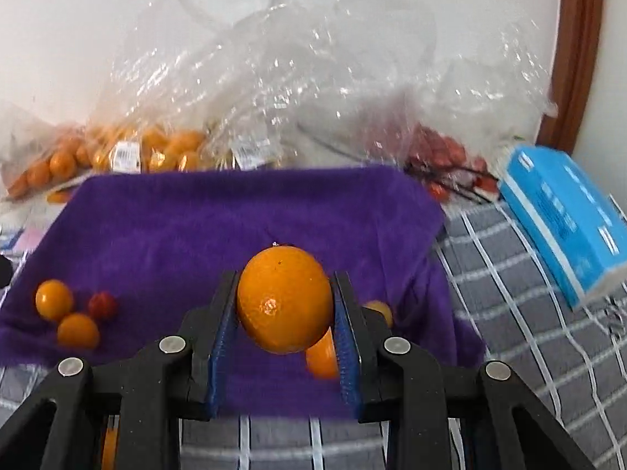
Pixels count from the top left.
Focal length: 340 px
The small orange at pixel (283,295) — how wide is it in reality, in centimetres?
My estimate is 3.0 cm.
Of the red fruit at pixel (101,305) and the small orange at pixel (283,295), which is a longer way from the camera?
the red fruit
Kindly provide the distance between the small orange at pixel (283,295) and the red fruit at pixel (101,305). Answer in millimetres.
My estimate is 190 mm.
